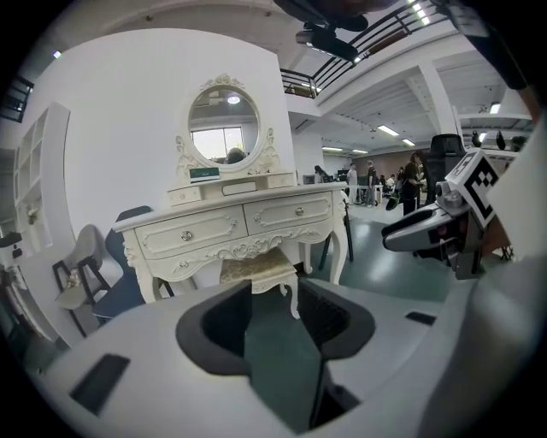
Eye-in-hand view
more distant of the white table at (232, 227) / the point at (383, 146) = The point at (383, 146)
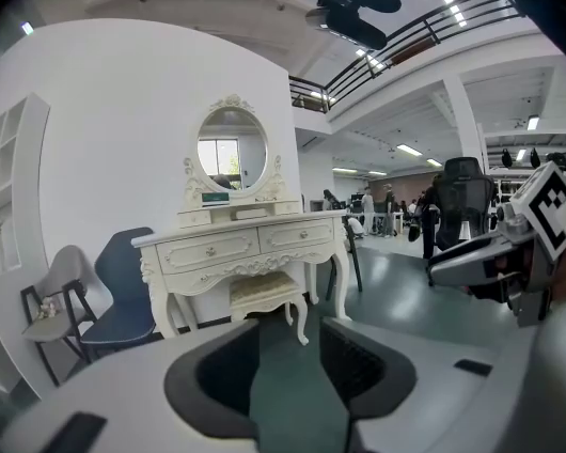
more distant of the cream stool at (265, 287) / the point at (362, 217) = The point at (362, 217)
